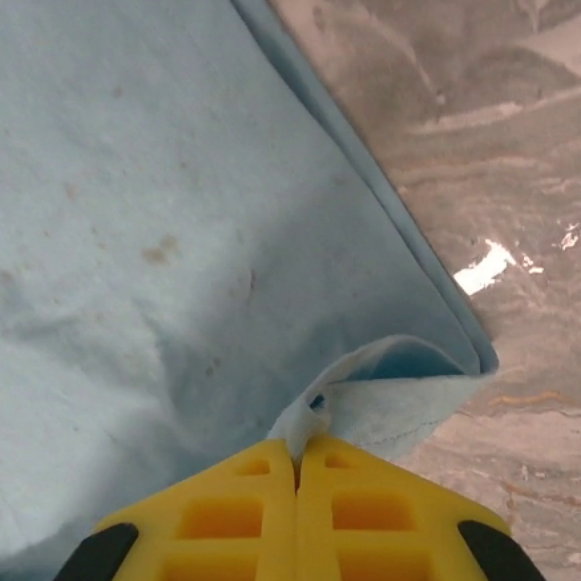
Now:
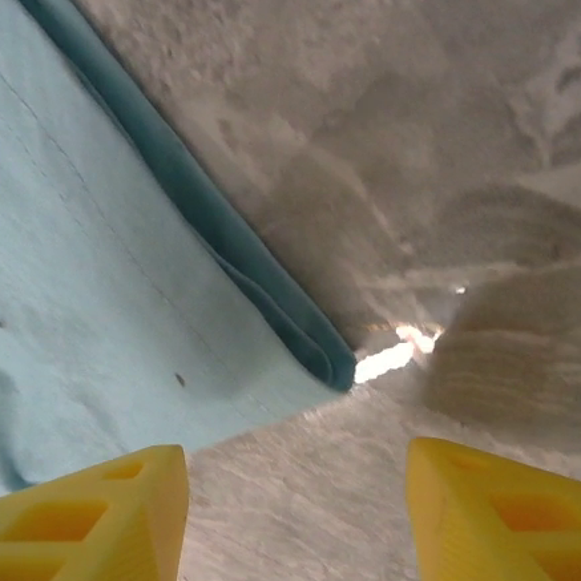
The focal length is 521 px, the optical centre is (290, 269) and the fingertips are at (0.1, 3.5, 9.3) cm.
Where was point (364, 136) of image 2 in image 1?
[418, 16]
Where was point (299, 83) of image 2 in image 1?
out of view
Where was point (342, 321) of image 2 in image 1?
[388, 164]
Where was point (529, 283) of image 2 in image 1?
[522, 118]
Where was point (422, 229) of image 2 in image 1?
[452, 83]
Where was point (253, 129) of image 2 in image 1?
[338, 13]
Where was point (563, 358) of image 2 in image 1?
[542, 174]
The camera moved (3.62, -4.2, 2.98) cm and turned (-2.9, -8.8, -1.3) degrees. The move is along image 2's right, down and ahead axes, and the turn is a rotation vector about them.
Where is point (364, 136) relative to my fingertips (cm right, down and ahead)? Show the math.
Same point in image 1: (418, 16)
Lens distortion: small
Without the rotation = (418, 16) rotated by (2.9, 8.8, 1.3) degrees = (518, -28)
Shift in y = -28 - 136 = -164 px
Pixels from centre = -28 - 269 = -297 px
Depth = (focal length * move down - pixels from centre * move ahead) / shift = (521 * (-4.2) - (-297) * 2.98) / (-164) = (-2188.2 - (-885.06)) / (-164) = -1303.14 / (-164) = 7.9 cm
Right of the camera = (x - centre x) * depth / focal length = (364 - 290) * 7.9 / 521 = 1.1 cm
Down from the camera = (y - centre y) * depth / focal length = (136 - 269) * 7.9 / 521 = -2.0 cm
Offset = (right, down, depth) - fingertips = (1.1, -2.0, 7.9) - (0.1, 3.5, 9.3) = (1.0, -5.5, -1.4) cm
Would the fingertips close on that exact spot? no
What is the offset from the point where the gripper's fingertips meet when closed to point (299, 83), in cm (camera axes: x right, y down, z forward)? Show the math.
Same point in image 1: out of view, so can't triangulate
Depth ~ 7.6 cm
Right of the camera = (x - centre x) * depth / focal length = (299 - 290) * 7.6 / 521 = 0.1 cm
Down from the camera = (y - centre y) * depth / focal length = (83 - 269) * 7.6 / 521 = -2.7 cm
Offset = (right, down, depth) - fingertips = (0.1, -2.7, 7.6) - (0.1, 3.5, 9.3) = (0.0, -6.2, -1.7) cm
Would the fingertips close on that exact spot? no
